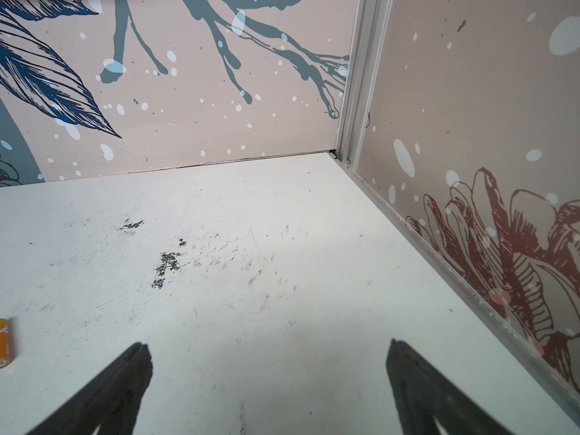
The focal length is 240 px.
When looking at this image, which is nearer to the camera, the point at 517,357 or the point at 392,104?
the point at 517,357

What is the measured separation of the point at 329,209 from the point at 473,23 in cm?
23.6

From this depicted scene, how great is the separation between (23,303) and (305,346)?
10.49 inches

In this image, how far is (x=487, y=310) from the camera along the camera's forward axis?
0.978 feet

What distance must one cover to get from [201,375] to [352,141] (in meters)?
0.448

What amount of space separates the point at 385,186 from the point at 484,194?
17.2 centimetres

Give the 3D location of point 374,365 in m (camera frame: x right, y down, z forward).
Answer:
(0.065, 0.109, 0.200)

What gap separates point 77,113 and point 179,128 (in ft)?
0.516

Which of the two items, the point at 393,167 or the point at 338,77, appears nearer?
the point at 393,167

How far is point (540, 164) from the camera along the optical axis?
0.232 metres

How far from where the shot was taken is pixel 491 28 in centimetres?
24.9

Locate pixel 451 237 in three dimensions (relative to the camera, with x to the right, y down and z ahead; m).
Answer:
(0.205, 0.024, 0.334)

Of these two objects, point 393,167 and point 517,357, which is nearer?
point 517,357

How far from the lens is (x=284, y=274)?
26.0 cm

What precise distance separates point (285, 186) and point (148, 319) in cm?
25.3

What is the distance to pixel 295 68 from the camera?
0.424 m

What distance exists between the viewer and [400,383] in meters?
0.090

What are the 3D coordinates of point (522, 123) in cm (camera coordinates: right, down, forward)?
(20.9, -8.0, 23.9)

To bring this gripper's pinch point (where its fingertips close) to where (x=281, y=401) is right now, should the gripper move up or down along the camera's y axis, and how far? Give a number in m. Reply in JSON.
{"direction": "down", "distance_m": 0.073}

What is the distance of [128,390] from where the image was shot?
77 mm

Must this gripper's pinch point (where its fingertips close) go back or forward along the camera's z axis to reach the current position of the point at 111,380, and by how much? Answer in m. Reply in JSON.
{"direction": "back", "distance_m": 0.026}

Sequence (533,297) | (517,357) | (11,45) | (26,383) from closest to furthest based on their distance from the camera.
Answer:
(26,383) → (517,357) → (533,297) → (11,45)

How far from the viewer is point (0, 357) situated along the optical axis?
0.560 feet

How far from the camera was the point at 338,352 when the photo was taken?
8.07 inches

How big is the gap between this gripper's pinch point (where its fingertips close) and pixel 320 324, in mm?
137

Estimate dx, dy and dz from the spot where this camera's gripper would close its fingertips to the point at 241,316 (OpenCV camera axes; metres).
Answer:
(-0.036, 0.035, 0.126)

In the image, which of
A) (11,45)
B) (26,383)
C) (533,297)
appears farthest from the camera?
(11,45)
